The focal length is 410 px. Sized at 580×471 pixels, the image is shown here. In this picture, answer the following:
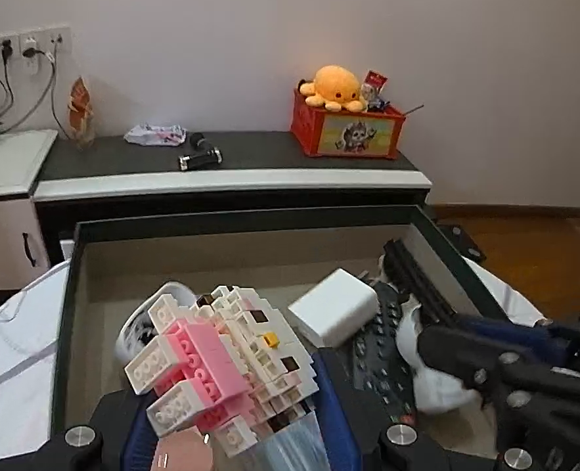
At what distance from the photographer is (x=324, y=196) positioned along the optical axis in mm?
1158

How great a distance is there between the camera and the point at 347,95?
45.99 inches

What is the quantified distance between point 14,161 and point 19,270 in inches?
12.92

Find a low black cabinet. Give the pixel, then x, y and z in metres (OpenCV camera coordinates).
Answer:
(232, 180), at (-0.151, -0.147, 1.072)

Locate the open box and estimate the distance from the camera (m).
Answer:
(69, 322), 0.206 m

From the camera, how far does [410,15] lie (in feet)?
4.155

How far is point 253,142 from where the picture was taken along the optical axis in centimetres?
128.2

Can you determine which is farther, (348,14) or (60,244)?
(348,14)

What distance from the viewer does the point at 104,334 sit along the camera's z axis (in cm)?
25.1

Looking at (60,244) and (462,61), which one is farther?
(462,61)

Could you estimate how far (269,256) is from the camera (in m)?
0.324

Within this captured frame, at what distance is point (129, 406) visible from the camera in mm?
81

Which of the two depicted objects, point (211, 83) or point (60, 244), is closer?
point (60, 244)

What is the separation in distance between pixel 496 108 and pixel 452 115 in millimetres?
268

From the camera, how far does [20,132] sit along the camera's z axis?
1.100 metres

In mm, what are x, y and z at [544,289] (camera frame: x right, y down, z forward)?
(1177, 225, 1577)

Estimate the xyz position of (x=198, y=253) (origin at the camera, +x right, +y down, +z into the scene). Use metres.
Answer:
(-0.070, 0.014, 0.301)

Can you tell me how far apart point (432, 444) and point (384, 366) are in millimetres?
181

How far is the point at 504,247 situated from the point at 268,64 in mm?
1367
